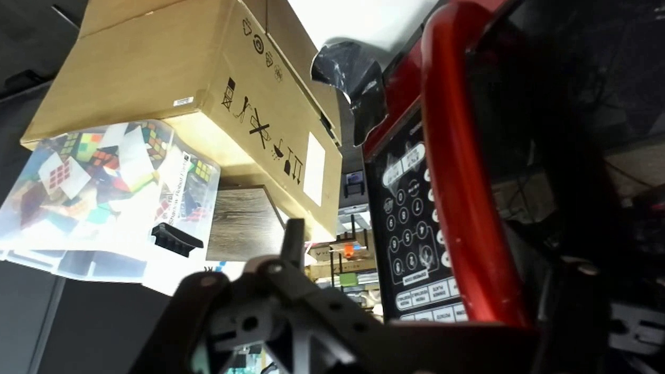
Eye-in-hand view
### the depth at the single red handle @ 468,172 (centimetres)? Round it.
15 cm

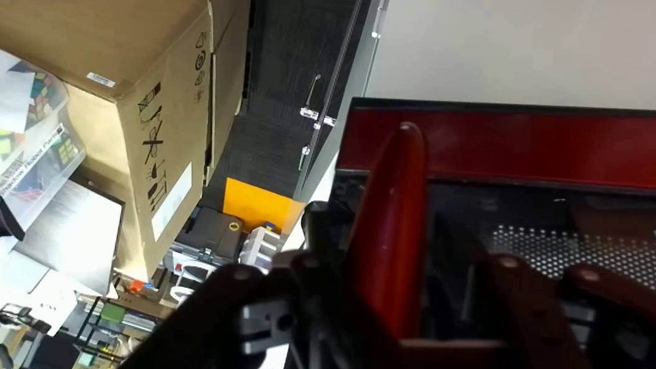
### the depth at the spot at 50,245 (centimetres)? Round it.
103 cm

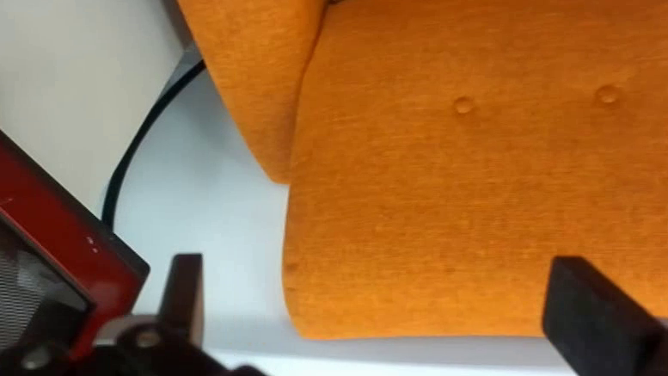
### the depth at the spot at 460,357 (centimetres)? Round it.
87 cm

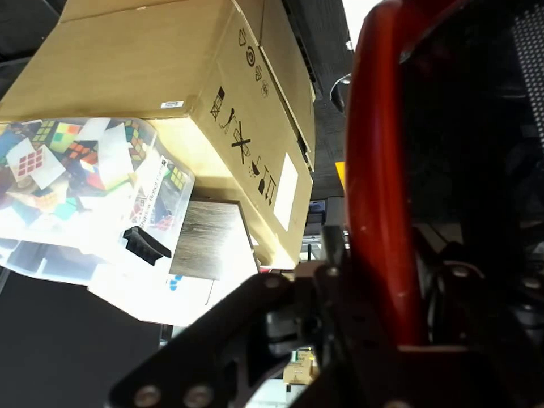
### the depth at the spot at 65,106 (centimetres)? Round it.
95 cm

